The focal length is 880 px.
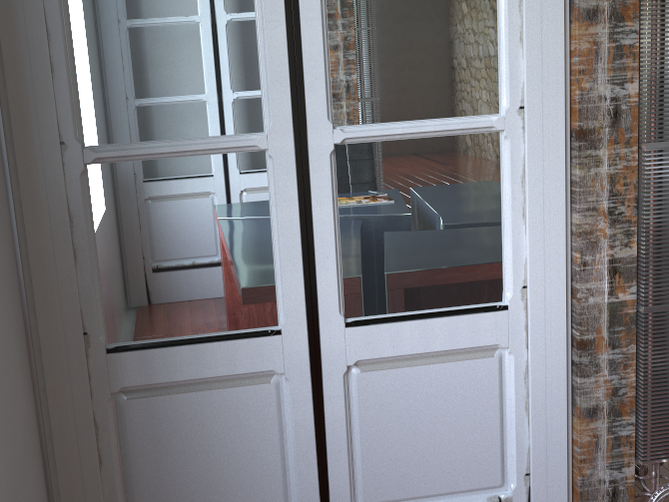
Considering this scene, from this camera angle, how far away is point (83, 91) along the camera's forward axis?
1.87 m

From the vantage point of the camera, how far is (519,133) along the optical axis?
6.74 ft

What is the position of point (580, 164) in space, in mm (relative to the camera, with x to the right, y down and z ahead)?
(572, -202, 2075)

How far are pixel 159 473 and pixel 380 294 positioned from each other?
670 millimetres

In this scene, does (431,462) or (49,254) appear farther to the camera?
(431,462)

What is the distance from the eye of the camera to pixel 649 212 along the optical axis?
82.8 inches

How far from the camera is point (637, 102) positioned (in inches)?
81.5

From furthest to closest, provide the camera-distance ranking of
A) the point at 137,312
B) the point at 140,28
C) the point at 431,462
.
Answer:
the point at 431,462 → the point at 137,312 → the point at 140,28

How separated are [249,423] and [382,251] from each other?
0.52 metres

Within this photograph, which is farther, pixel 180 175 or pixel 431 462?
pixel 431 462

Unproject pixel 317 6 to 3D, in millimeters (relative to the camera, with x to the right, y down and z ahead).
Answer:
(-38, -531, 1913)

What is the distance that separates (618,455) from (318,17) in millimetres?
1308

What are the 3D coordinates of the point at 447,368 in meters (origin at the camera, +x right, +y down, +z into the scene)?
(0.27, 0.29, 2.16)

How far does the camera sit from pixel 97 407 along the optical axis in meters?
2.00

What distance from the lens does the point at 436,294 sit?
83.3 inches

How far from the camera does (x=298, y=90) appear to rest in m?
1.94

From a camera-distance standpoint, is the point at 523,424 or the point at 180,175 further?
the point at 523,424

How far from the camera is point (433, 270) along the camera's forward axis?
2.10 m

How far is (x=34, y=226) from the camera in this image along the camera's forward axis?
189cm

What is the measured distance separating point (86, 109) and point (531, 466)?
1.37m

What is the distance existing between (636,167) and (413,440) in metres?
0.84

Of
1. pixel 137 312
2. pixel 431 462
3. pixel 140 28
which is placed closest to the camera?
pixel 140 28

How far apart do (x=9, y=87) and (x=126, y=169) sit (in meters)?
0.29
